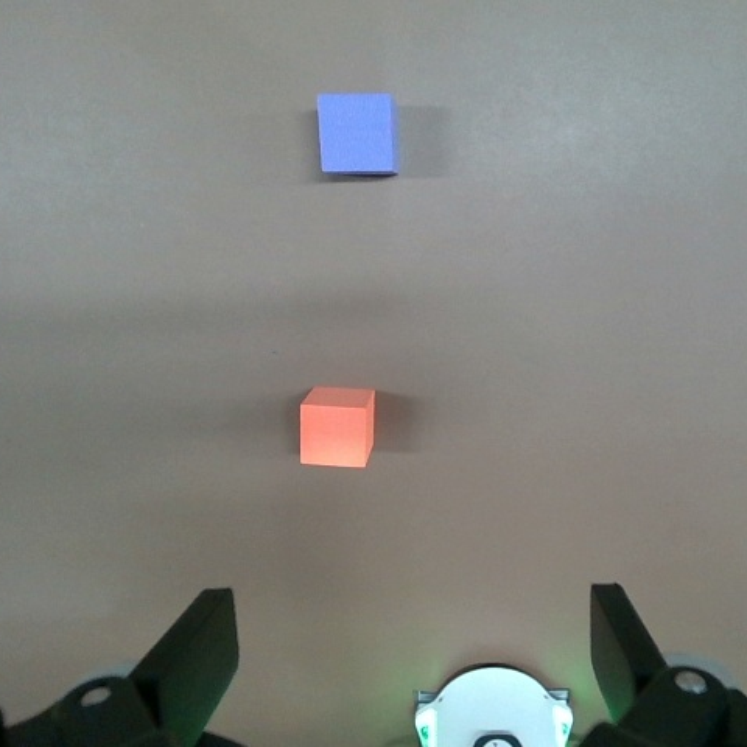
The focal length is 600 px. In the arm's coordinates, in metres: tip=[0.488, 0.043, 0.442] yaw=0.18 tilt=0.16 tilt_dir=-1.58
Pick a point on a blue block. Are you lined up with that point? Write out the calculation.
Blue block: at (358, 123)
Where the gripper would land: (451, 314)
Gap right in the image: about -0.072 m
Gap up in the image: about 0.168 m
Image right, in the arm's axes = (cos(yaw), sin(yaw)) = (cos(0.18), sin(0.18)) = (0.984, 0.179)
Image up, in the arm's axes = (-sin(yaw), cos(yaw)) = (-0.179, 0.984)
Move = gap right * image right + gap up * image up = -0.072 * (0.984, 0.179) + 0.168 * (-0.179, 0.984) = (-0.101, 0.152) m
Target = tip + move = (0.488, 0.043) + (-0.101, 0.152) = (0.387, 0.195) m
Distance to move = sqrt((-0.101)^2 + 0.152^2) = 0.182 m
Lined up (within 0.02 m)? 0.182 >= 0.02, so no
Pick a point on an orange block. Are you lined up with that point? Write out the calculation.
Orange block: at (336, 416)
Where the gripper would land: (451, 314)
Gap right in the image: about -0.106 m
Gap up in the image: about -0.084 m
Image right, in the arm's axes = (cos(yaw), sin(yaw)) = (cos(0.18), sin(0.18)) = (0.984, 0.179)
Image up, in the arm's axes = (-sin(yaw), cos(yaw)) = (-0.179, 0.984)
Move = gap right * image right + gap up * image up = -0.106 * (0.984, 0.179) + (-0.084) * (-0.179, 0.984) = (-0.089, -0.102) m
Target = tip + move = (0.488, 0.043) + (-0.089, -0.102) = (0.399, -0.059) m
Distance to move = sqrt((-0.089)^2 + (-0.102)^2) = 0.135 m
Lined up (within 0.02 m)? 0.135 >= 0.02, so no
